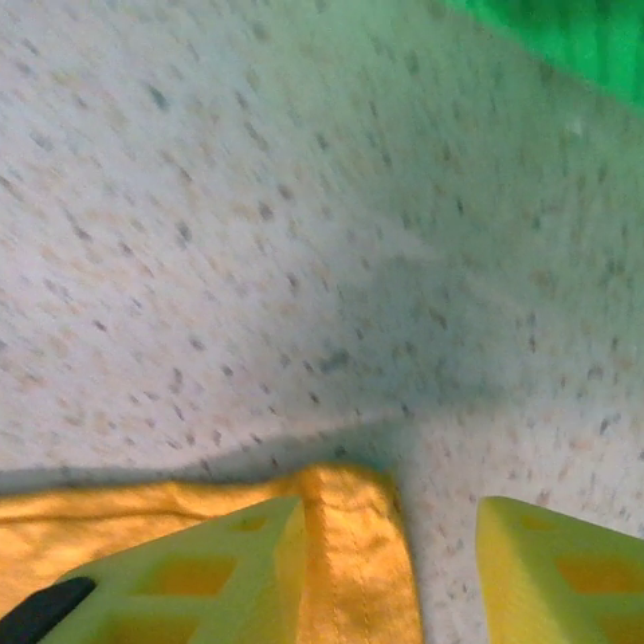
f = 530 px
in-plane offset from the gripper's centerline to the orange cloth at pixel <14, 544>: 90 mm left, 30 mm down.
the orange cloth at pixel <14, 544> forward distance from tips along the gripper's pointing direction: 21 mm.
